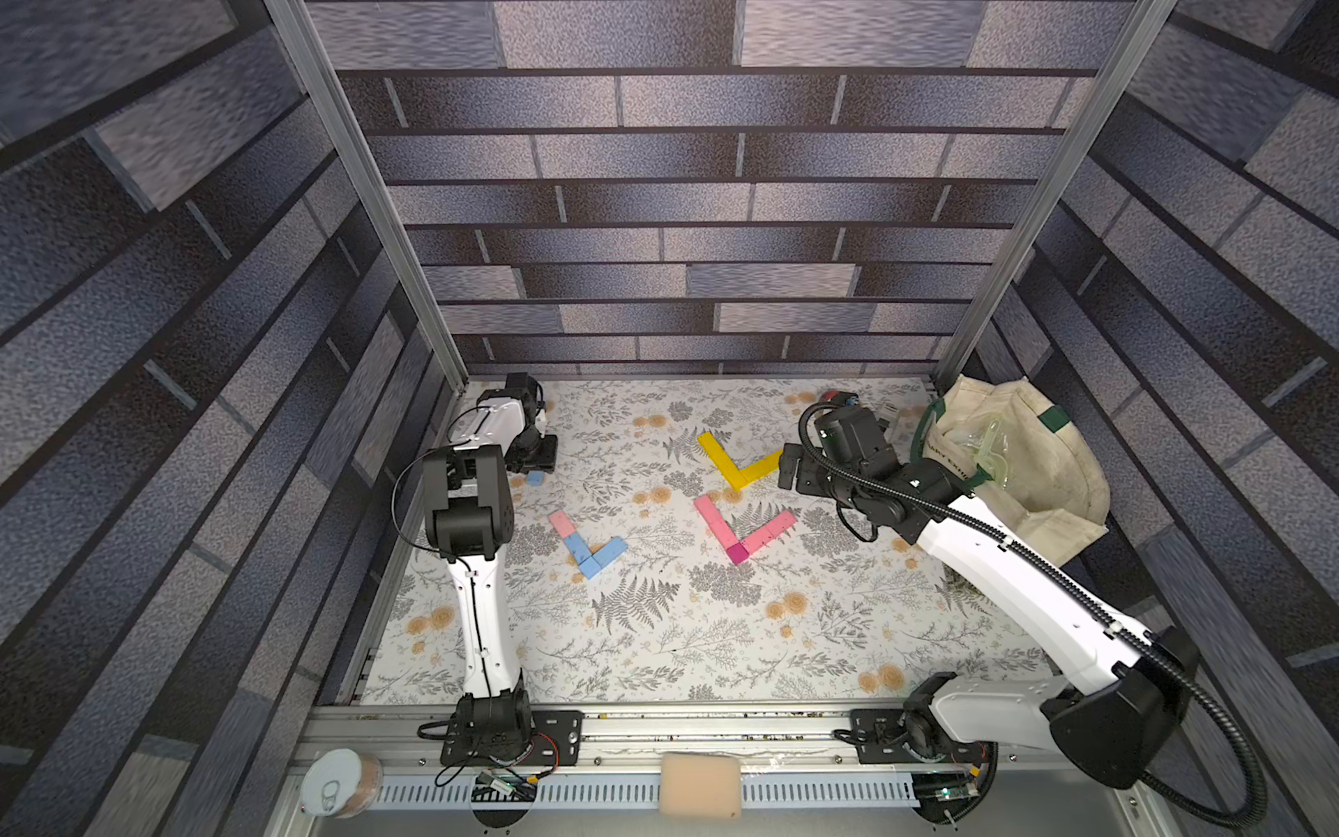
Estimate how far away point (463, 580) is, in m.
0.63
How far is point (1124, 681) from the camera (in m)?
0.39
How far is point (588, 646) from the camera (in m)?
0.84
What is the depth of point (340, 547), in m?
0.84
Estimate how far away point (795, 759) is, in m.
0.74
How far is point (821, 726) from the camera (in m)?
0.78
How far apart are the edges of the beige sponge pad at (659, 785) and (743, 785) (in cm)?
11.8
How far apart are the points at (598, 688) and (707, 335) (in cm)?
76.1
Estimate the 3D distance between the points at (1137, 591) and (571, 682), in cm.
86.6
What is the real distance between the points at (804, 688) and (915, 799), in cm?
19.5
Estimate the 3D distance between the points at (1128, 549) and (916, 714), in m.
0.42
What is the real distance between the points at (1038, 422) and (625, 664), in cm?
83.2
